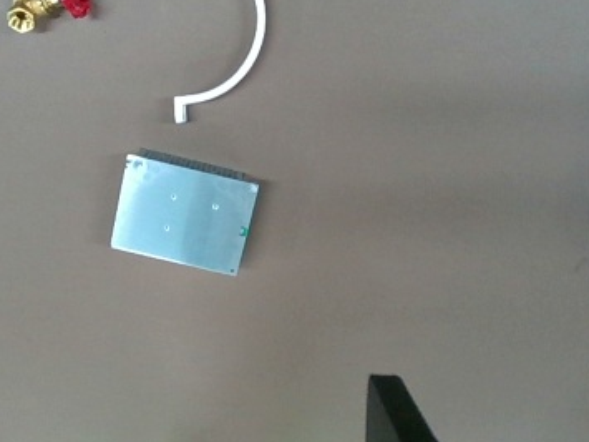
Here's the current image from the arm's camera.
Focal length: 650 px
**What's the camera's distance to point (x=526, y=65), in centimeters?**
63.7 cm

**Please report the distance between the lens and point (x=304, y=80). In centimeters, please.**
62.7 cm

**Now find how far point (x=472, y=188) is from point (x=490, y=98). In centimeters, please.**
9.1 cm

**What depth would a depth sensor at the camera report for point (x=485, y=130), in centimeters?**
65.5 cm

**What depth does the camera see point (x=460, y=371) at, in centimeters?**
73.9 cm

